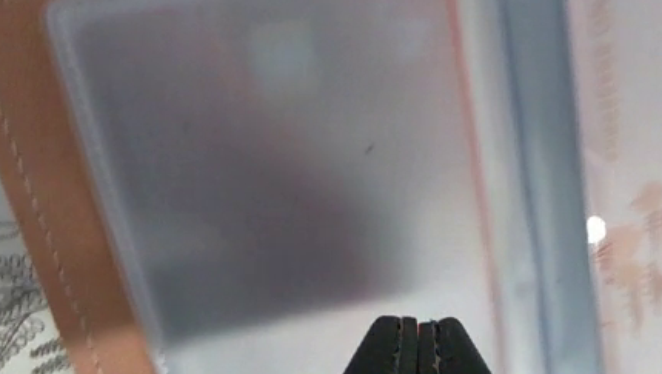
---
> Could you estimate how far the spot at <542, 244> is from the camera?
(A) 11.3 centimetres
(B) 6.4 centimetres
(A)
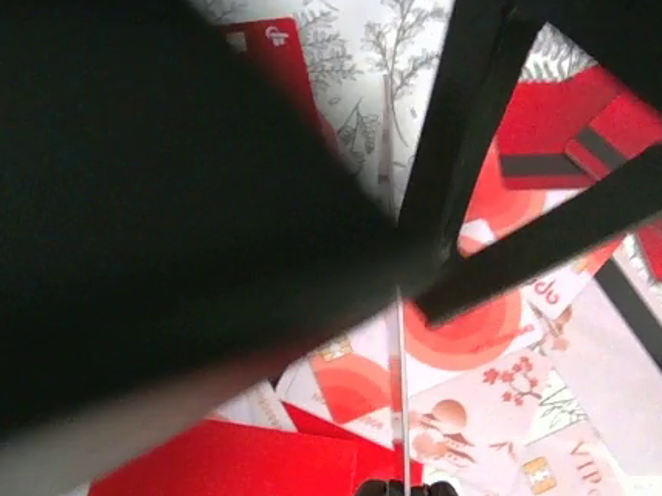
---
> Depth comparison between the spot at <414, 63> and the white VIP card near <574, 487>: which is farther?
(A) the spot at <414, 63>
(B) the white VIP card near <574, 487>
(A)
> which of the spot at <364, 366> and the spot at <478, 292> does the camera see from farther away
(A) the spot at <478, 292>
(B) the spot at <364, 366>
(B)
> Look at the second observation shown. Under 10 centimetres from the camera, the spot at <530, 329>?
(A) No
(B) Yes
(A)
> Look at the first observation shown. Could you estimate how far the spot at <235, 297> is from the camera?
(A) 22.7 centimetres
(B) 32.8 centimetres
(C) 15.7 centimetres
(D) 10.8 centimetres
(D)
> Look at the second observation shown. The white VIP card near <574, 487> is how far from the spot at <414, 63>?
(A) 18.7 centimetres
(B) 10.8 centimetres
(A)
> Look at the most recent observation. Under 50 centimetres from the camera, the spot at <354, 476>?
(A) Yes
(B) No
(A)
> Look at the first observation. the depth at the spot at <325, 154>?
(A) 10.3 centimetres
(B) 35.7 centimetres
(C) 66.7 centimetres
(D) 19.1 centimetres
(A)
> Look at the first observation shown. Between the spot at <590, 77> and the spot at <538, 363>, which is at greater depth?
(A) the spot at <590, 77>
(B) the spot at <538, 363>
(B)
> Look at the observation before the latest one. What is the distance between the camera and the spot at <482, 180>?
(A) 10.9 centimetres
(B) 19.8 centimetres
(A)
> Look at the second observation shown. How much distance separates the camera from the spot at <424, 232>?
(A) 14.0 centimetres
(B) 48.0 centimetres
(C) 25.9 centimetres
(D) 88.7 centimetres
(A)
